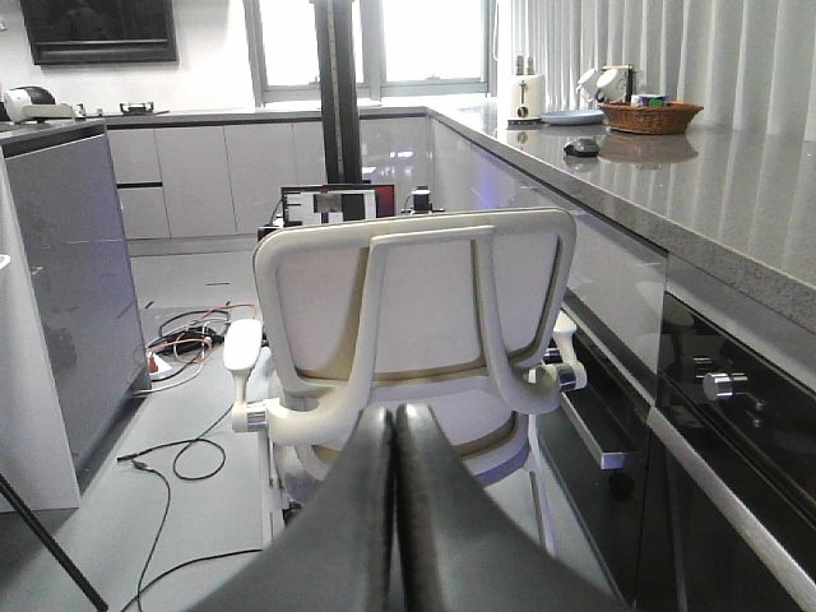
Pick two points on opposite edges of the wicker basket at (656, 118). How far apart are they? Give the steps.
Physical size ≈ 24.3 cm
Edges: (606, 119), (693, 118)
Size in the image = sqrt((693 - 606)^2 + (119 - 118)^2) = 87 px
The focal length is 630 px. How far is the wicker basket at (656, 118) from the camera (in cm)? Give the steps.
Distance from the camera = focal length * physical size / size in the image = 630 * 24.3 / 87 = 176.0 cm
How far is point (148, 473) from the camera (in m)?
1.77
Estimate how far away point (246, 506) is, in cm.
161.2
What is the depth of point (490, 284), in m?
0.81
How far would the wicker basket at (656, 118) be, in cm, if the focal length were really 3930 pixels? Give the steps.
Distance from the camera = focal length * physical size / size in the image = 3930 * 24.3 / 87 = 1097.7 cm
